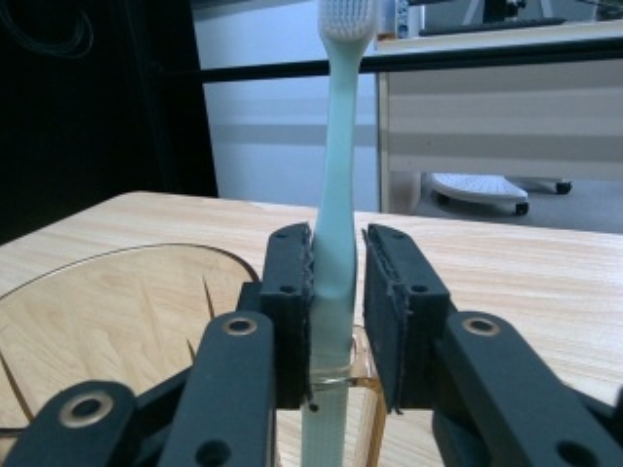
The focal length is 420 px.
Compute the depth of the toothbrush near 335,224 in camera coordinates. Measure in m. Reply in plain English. 0.10m, roughly.
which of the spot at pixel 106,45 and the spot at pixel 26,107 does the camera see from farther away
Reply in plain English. The farther one is the spot at pixel 106,45.
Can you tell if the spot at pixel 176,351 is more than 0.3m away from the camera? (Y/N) N.
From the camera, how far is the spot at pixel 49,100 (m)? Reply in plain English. Looks like 1.24m.
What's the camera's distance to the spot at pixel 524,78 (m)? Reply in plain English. Roughly 1.22m from the viewpoint.
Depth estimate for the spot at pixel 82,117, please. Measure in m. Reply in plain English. It's roughly 1.34m from the lens.
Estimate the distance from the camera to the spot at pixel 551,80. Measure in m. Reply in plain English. Around 1.20m.
